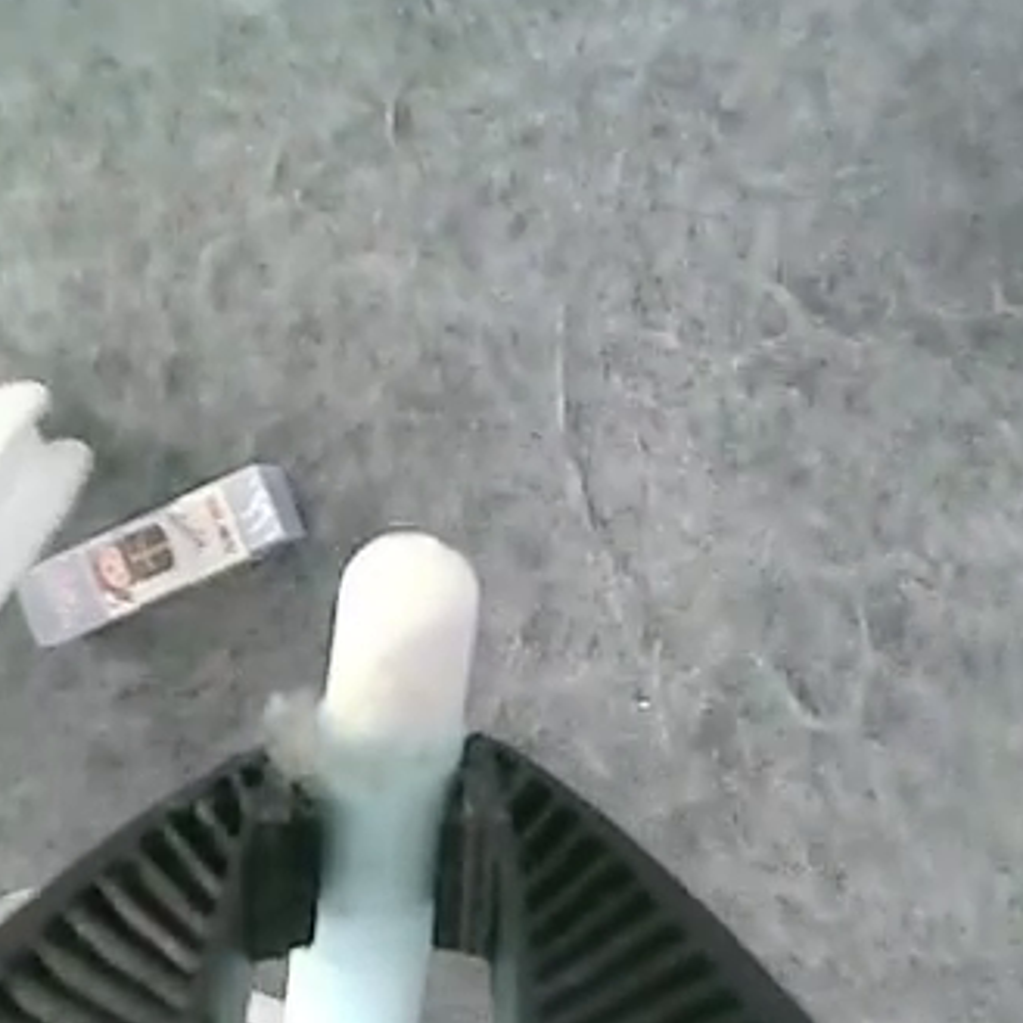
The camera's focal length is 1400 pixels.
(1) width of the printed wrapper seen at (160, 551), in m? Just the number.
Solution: 0.018
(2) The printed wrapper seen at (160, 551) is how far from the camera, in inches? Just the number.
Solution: 11.5
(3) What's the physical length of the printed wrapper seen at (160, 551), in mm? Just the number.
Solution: 65
